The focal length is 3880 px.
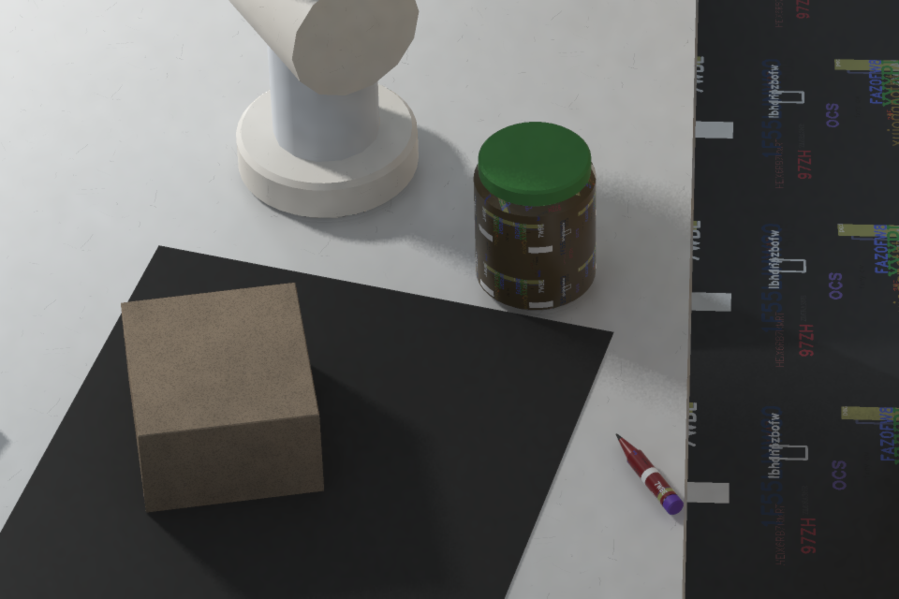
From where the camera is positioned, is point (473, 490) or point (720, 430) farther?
point (720, 430)

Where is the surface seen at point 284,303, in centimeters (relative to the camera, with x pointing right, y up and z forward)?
(-11.8, -0.3, 277.5)

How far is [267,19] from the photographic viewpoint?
2.866m

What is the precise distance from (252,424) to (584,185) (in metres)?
0.320

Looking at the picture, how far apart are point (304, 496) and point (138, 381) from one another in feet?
0.470

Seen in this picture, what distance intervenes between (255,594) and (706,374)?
1.269 meters

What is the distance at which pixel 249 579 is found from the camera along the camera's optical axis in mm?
2676

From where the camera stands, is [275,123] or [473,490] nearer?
[473,490]

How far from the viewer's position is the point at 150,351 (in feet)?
8.992

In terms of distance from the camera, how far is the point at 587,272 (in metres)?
2.873

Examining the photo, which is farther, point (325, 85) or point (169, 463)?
point (325, 85)

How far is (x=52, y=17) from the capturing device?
315.6 centimetres

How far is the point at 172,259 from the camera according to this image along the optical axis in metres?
2.928

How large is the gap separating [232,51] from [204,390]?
486mm

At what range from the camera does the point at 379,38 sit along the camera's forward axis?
9.441 feet

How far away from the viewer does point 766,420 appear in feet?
12.516

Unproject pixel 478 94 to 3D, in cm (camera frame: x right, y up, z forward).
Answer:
(2.3, 16.3, 306.9)
